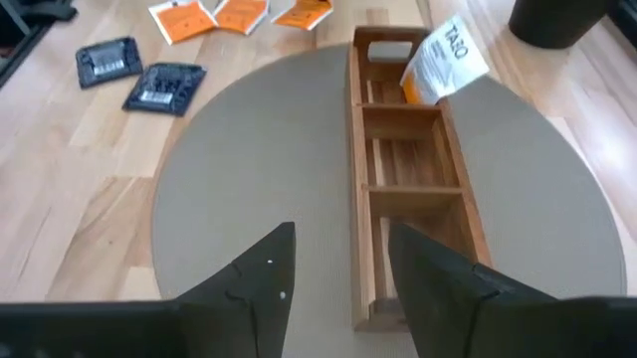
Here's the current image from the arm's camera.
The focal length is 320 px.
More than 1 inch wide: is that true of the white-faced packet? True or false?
true
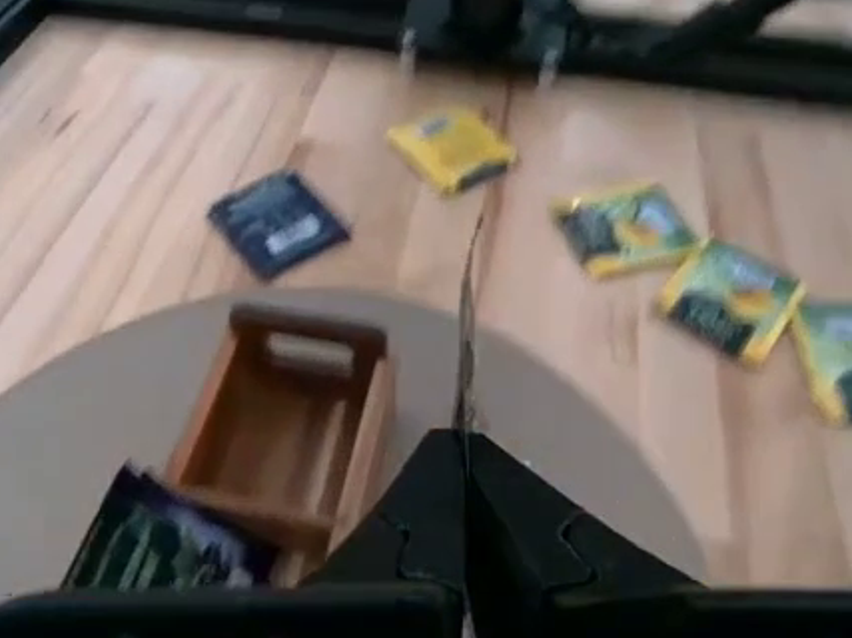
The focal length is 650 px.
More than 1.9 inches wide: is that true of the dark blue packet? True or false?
true
